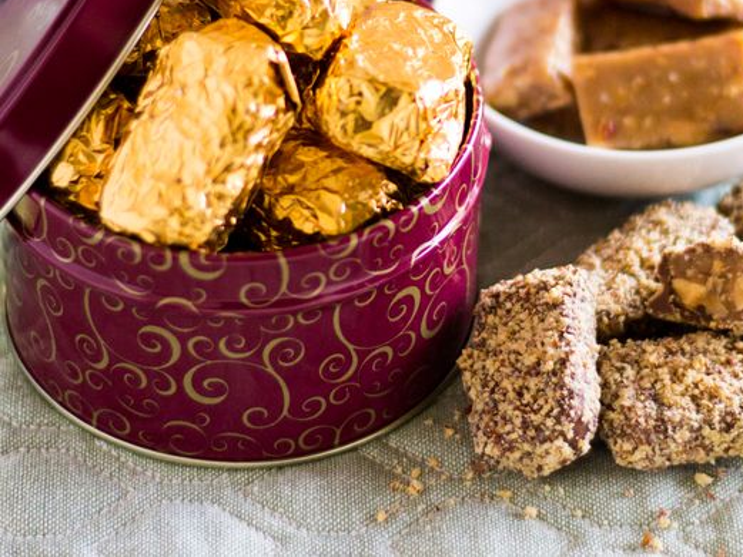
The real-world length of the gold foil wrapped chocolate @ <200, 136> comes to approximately 1.6 inches.
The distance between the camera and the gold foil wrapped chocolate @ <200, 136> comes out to 12.9 inches.
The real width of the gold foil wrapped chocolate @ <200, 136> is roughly 0.9 inches.
